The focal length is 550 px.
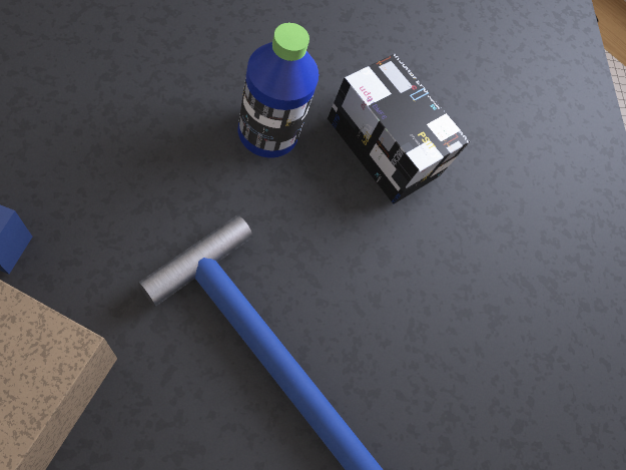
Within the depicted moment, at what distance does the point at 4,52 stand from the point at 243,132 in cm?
26.9

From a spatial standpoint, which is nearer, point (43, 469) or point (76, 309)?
point (43, 469)

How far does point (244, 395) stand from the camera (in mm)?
482

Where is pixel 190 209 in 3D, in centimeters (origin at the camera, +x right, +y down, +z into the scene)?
(-12.1, -2.5, 53.6)

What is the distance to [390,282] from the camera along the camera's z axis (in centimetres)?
55.2

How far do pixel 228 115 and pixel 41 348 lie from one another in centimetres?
30.9

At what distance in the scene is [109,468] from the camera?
439 millimetres

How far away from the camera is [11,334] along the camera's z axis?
0.380 meters

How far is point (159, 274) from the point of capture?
0.480m

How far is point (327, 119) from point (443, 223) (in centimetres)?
17.0

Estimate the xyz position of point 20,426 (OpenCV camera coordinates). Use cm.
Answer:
(-19.4, 12.7, 36.1)

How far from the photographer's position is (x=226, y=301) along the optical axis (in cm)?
48.5

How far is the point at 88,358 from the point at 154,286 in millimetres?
101

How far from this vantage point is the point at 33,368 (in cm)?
37.5

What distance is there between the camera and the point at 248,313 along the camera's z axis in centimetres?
48.4
